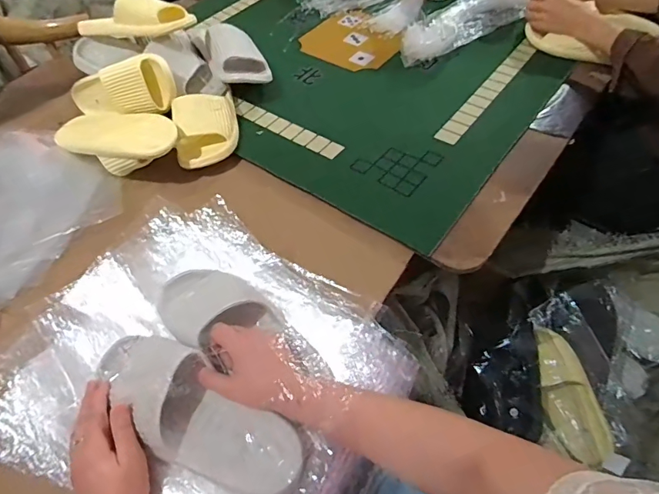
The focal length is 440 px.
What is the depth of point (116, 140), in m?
0.737
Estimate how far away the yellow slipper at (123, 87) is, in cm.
81.4
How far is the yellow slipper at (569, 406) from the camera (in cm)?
76.1
